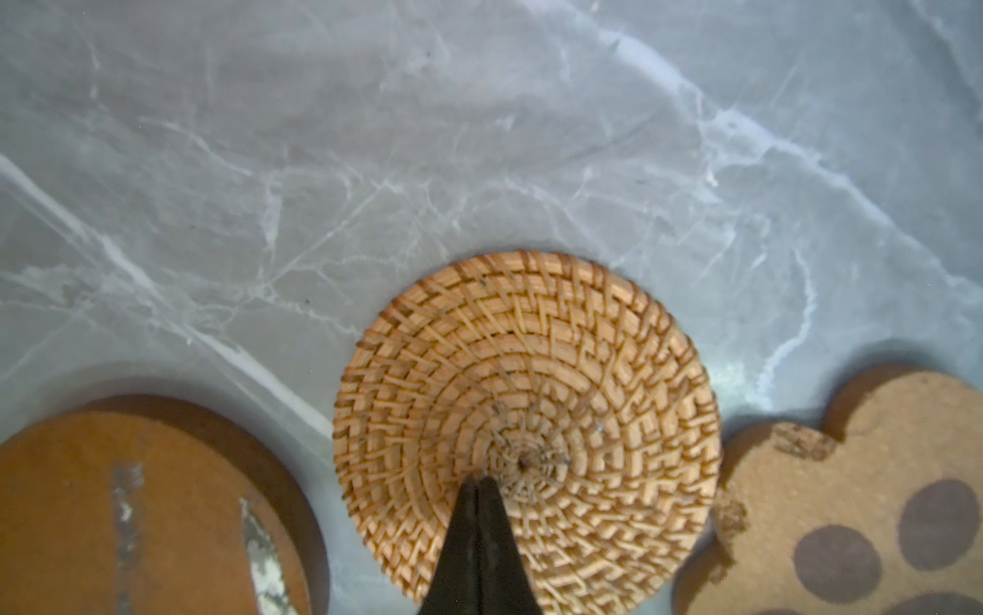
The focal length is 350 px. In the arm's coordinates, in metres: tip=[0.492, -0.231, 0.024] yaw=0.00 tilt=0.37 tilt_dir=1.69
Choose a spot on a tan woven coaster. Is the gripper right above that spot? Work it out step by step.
Tan woven coaster: at (558, 373)
Spot straight below the gripper: (477, 481)
Error right in the picture ≈ 0.023 m
Error up in the picture ≈ 0.032 m
Picture right, in the arm's axes = (cos(yaw), sin(yaw)) = (cos(0.00), sin(0.00)) = (1.000, 0.000)
Picture up, in the arm's axes = (-sin(yaw), cos(yaw)) = (0.000, 1.000)
Move = error right * picture right + error up * picture up = 0.023 * (1.000, 0.000) + 0.032 * (0.000, 1.000) = (0.023, 0.032) m
Target = tip + move = (0.492, -0.231) + (0.023, 0.032) = (0.515, -0.199) m
Distance to move = sqrt(0.023^2 + 0.032^2) = 0.039 m
Lined up (within 0.02 m)? 0.039 >= 0.02, so no
